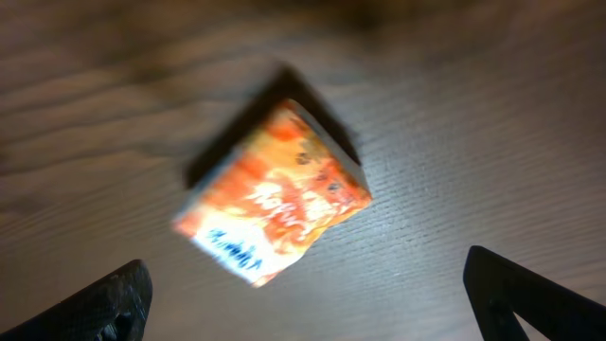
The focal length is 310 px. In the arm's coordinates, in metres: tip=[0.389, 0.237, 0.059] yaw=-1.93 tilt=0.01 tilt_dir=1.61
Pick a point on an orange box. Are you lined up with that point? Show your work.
Orange box: at (275, 193)
Spot straight below the gripper: (301, 218)
Gap right in the picture ≈ -0.011 m
Gap up in the picture ≈ 0.011 m
Picture right, in the arm's axes = (cos(yaw), sin(yaw)) = (cos(-1.93), sin(-1.93)) = (-0.352, -0.936)
Picture up, in the arm's axes = (-sin(yaw), cos(yaw)) = (0.936, -0.352)
Move = gap right × picture right + gap up × picture up = -0.011 × (-0.352, -0.936) + 0.011 × (0.936, -0.352) = (0.014, 0.006) m
New position = tip + move = (0.389, 0.237) + (0.014, 0.006) = (0.403, 0.243) m
Length of the move = √(0.014² + 0.006²) = 0.015 m
Lined up (within 0.02 m)? 0.015 < 0.02, so yes
